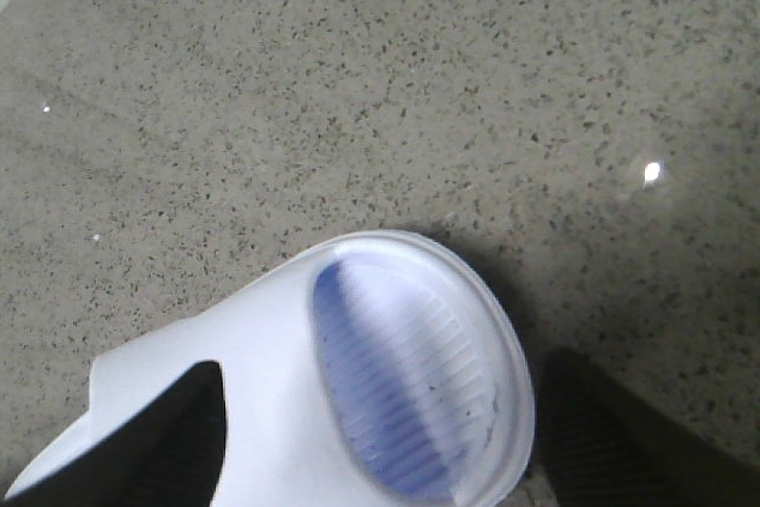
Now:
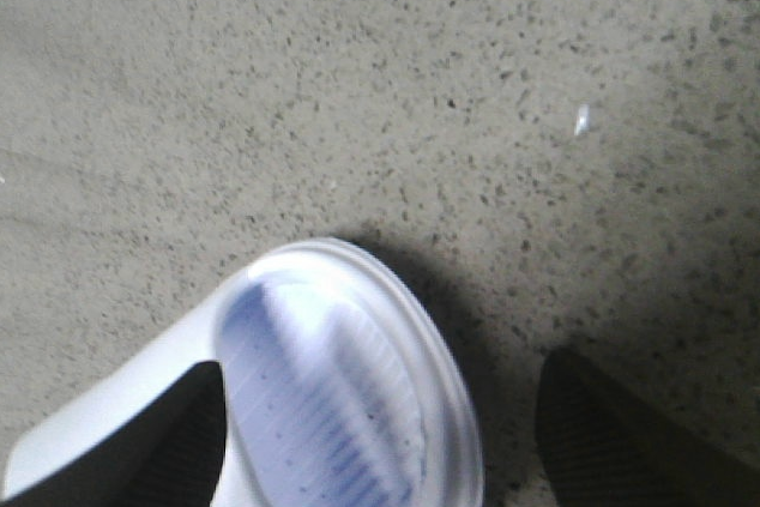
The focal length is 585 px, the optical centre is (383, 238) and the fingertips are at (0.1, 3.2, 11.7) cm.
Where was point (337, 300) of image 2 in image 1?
[417, 286]
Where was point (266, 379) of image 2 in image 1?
[328, 342]
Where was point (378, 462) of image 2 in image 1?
[433, 425]
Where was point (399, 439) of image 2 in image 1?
[460, 409]
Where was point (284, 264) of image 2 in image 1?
[370, 248]
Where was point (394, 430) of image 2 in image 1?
[455, 402]
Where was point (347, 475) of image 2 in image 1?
[399, 432]
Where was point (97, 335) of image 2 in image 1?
[142, 275]
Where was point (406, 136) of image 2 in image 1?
[488, 156]
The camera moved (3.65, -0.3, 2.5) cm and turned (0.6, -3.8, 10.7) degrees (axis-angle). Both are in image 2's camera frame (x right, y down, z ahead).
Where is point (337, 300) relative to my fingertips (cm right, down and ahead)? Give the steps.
In image 1: (417, 286)
Lens distortion: small
Corrected for the turn = (417, 286) rotated by (-0.6, 3.8, -10.7) degrees = (465, 282)
Disparity in x = 465 - 337 = 128 px
Pixels from centre = 465 - 383 = 82 px
Depth = (focal length * move right - pixels from centre * move ahead) / disparity = (585 * 3.65 - 82 * 2.5) / 128 = (2135.25 - 205) / 128 = 1930.25 / 128 = 15.1 cm
Right of the camera = (x - centre x) * depth / focal length = (337 - 383) * 15.1 / 585 = -1.2 cm
Down from the camera = (y - centre y) * depth / focal length = (300 - 238) * 15.1 / 585 = 1.6 cm
Offset = (right, down, depth) - fingertips = (-1.2, 1.6, 15.1) - (0.1, 3.2, 11.7) = (-1.3, -1.6, 3.4) cm
Would the fingertips close on that exact spot? no
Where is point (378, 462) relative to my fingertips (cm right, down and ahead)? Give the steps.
In image 1: (433, 425)
Lens distortion: small
Corrected for the turn = (433, 425) rotated by (-0.6, 3.8, -10.7) degrees = (507, 417)
Disparity in x = 507 - 378 = 129 px
Pixels from centre = 507 - 383 = 124 px
Depth = (focal length * move right - pixels from centre * move ahead) / disparity = (585 * 3.65 - 124 * 2.5) / 129 = (2135.25 - 310) / 129 = 1825.25 / 129 = 14.1 cm
Right of the camera = (x - centre x) * depth / focal length = (378 - 383) * 14.1 / 585 = -0.1 cm
Down from the camera = (y - centre y) * depth / focal length = (462 - 238) * 14.1 / 585 = 5.4 cm
Offset = (right, down, depth) - fingertips = (-0.1, 5.4, 14.1) - (0.1, 3.2, 11.7) = (-0.2, 2.2, 2.4) cm
Would the fingertips close on that exact spot? no
